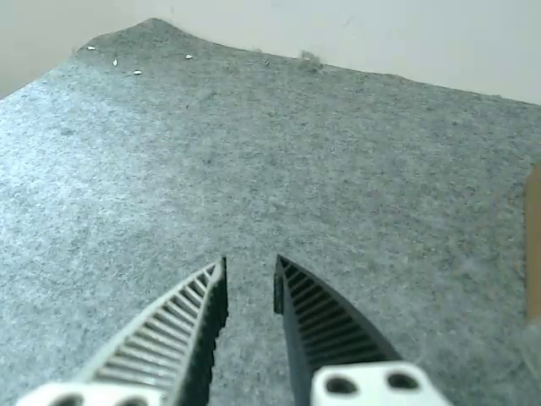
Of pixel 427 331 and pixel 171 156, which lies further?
pixel 171 156

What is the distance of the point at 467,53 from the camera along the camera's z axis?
0.422 metres

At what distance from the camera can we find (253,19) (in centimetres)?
52.0

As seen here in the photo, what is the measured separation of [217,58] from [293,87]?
132 mm

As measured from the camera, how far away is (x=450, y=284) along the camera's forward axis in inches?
10.41

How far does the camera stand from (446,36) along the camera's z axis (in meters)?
0.421

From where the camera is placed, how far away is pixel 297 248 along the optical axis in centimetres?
29.1

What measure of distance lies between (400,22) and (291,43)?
5.67 inches

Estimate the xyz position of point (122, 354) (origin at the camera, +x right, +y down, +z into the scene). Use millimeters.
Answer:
(-34, 35, 90)

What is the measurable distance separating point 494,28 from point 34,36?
818 mm

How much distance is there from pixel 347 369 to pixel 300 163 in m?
0.294

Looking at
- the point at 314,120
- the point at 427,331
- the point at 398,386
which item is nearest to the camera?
the point at 398,386

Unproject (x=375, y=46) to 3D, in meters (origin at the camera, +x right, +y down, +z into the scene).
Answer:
(0.129, -0.192, 0.465)

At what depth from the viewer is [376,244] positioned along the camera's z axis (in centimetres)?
29.0

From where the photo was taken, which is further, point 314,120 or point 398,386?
point 314,120

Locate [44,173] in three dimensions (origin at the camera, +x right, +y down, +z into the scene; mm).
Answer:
(-217, -30, 368)

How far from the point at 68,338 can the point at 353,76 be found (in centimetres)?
41.6

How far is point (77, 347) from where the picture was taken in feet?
0.796

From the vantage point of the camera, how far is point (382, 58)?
470 millimetres

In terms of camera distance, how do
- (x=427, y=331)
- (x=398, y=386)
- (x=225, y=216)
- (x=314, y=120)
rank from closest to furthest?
(x=398, y=386), (x=427, y=331), (x=225, y=216), (x=314, y=120)

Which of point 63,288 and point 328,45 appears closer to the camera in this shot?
point 63,288

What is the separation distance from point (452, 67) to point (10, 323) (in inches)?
19.17

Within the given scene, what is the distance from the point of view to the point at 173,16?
1.900 feet
